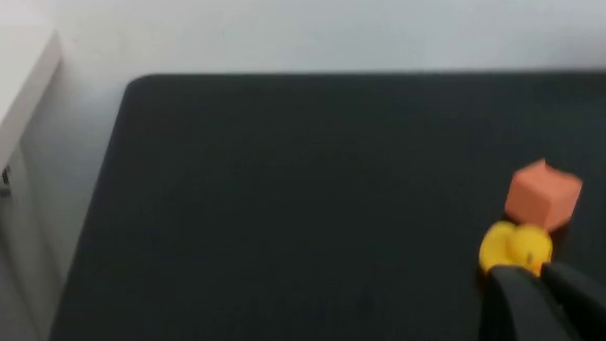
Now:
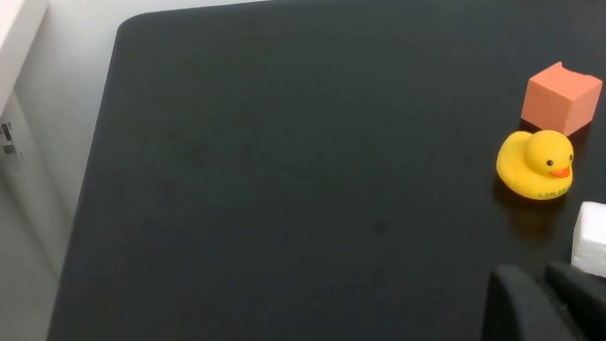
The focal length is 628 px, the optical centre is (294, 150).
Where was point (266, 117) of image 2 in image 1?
[263, 187]
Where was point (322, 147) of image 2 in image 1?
[315, 221]
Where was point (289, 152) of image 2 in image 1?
[283, 223]
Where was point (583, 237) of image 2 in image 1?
hidden
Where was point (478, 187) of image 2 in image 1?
[461, 273]
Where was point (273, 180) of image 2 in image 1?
[267, 250]
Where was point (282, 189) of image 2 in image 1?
[274, 259]
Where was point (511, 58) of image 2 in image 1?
[497, 150]
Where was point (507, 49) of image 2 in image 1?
[494, 140]
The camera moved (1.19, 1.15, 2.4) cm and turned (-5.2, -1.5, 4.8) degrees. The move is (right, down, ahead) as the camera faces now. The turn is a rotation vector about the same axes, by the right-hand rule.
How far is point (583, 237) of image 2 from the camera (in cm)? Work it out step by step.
Match in image 1: hidden, so can't triangulate
Estimated depth: about 37.4 cm
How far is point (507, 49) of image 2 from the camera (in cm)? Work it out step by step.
Match in image 1: (494, 140)
Lens distortion: small
Without the rotation = (494, 140) rotated by (5.2, 1.5, -4.8) degrees = (510, 65)
Disparity in y = 65 - 49 = 16 px
Pixels from centre = 65 - 150 = -85 px
Depth = (focal length * move down - pixels from centre * move ahead) / disparity = (628 * 1.15 - (-85) * 2.4) / 16 = (722.2 - (-204)) / 16 = 926.2 / 16 = 57.9 cm
